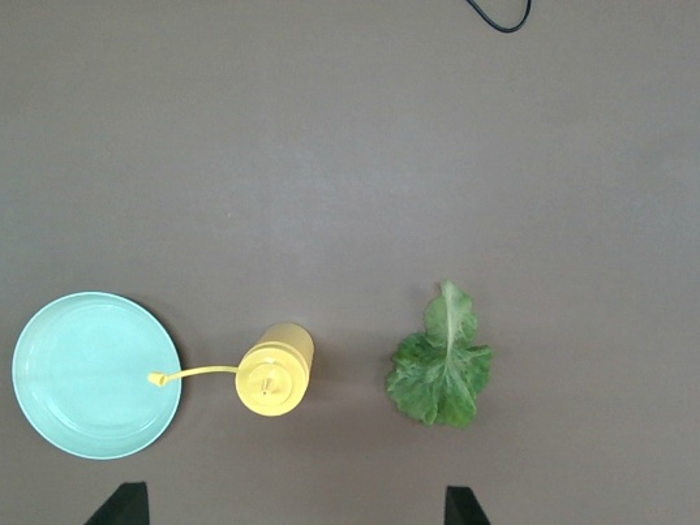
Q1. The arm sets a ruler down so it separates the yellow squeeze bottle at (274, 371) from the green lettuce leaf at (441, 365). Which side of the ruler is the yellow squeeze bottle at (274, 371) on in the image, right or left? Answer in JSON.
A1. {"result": "left"}

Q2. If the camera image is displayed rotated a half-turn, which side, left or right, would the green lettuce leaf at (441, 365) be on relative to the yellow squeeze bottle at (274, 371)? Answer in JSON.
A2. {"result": "left"}

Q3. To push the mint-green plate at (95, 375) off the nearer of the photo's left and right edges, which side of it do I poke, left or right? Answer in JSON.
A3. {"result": "right"}

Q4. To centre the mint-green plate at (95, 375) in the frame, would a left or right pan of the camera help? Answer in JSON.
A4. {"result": "left"}

